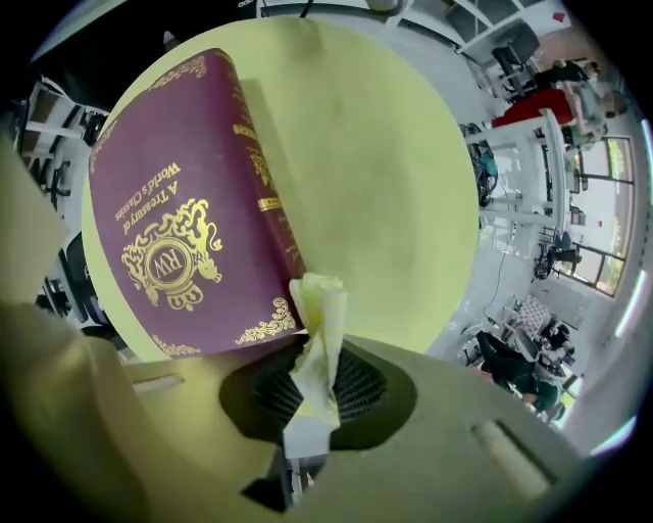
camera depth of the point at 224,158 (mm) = 83
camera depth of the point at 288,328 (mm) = 116
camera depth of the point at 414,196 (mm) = 136
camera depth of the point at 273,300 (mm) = 111
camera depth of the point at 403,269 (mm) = 157
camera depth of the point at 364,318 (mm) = 169
